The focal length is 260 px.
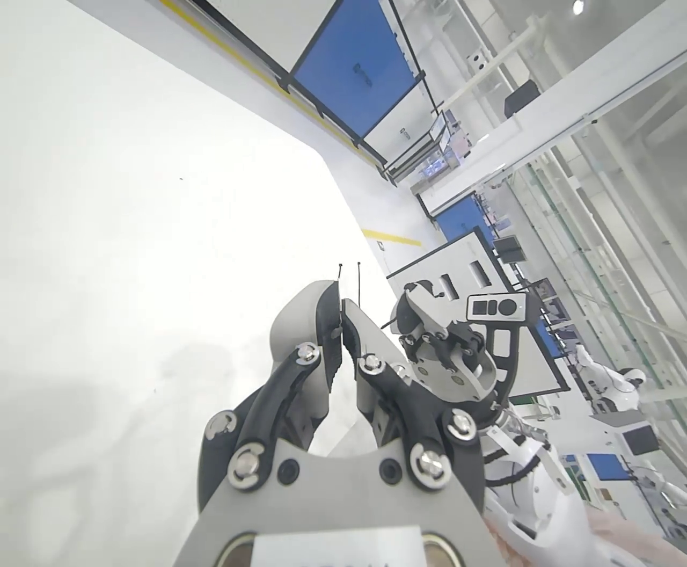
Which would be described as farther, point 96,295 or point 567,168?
point 567,168

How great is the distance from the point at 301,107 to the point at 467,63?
3.900 metres

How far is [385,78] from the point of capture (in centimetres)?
225.1

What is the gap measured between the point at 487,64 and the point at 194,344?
5.744 m

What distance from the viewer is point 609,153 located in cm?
340.4

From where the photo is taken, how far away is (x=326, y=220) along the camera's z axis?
20.03 inches

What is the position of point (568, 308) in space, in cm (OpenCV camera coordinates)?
(383.0, 14.2, 400.0)

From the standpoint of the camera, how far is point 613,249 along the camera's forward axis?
374.6 centimetres

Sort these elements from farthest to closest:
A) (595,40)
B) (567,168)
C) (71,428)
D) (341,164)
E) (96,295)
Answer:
(567,168)
(595,40)
(341,164)
(96,295)
(71,428)

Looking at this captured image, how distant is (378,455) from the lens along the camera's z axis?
0.210ft

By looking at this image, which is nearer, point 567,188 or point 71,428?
point 71,428

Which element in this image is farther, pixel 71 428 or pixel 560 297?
pixel 560 297

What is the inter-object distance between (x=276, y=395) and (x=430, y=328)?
168 millimetres

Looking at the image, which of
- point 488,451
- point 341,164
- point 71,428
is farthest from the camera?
point 341,164

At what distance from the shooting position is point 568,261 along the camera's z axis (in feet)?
13.259

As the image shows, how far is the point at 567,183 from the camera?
3929 millimetres

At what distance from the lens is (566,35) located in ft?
10.129

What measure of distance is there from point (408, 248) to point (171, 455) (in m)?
2.859

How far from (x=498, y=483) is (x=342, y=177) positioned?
2.282 m

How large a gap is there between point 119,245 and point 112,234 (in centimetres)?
1.1

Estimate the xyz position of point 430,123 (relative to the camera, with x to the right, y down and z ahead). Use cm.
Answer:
(118.6, -231.2, 315.4)

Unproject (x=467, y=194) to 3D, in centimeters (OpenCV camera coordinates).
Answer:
(215.3, -177.4, 406.4)

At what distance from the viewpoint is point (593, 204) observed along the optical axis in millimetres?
3811
